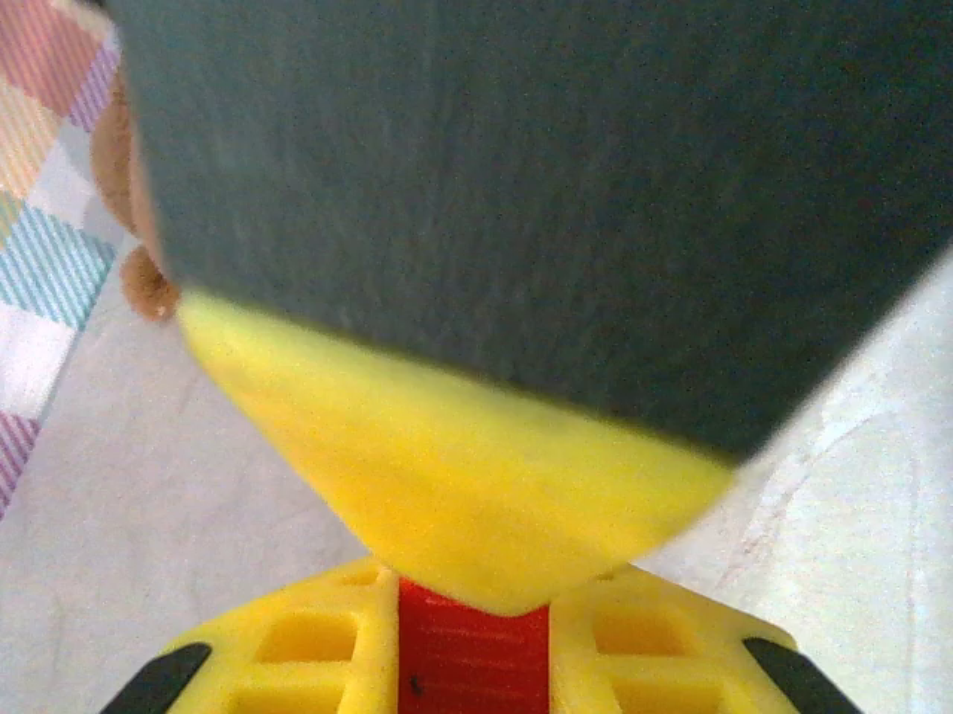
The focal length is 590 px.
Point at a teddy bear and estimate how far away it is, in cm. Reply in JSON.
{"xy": [116, 118], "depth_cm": 41.0}
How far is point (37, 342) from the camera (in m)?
0.51
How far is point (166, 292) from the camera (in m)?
0.46
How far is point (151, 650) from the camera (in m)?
0.35
